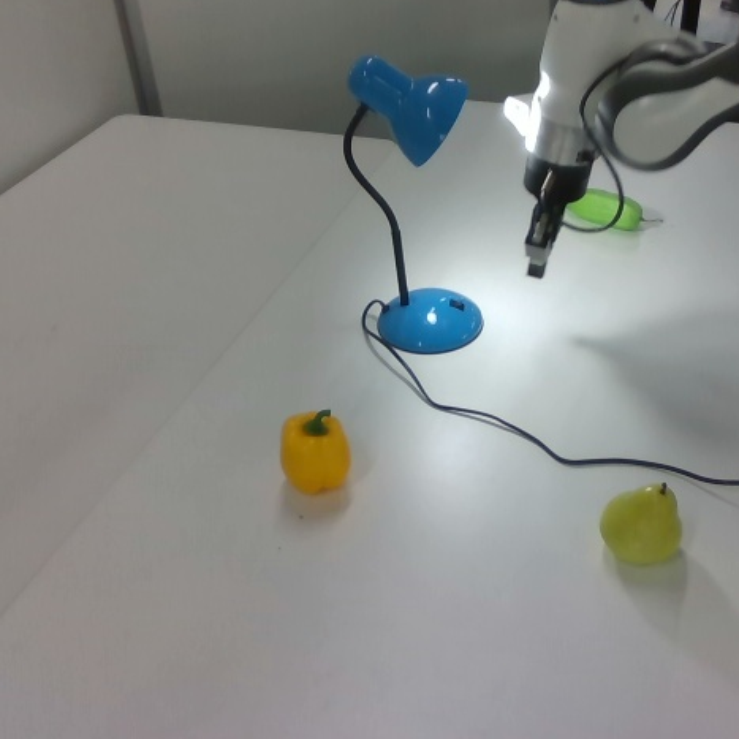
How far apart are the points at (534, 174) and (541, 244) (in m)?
0.08
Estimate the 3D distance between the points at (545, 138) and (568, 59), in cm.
9.5
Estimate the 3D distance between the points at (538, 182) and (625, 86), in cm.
19.6
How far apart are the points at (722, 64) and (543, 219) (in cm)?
29.6
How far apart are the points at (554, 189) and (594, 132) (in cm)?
8.2
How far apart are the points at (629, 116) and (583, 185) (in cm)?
19.0
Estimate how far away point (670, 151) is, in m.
0.92
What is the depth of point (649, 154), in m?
0.93
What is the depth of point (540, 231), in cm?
111.6
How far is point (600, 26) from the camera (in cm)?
95.7
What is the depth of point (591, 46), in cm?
96.9
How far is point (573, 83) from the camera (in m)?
1.00
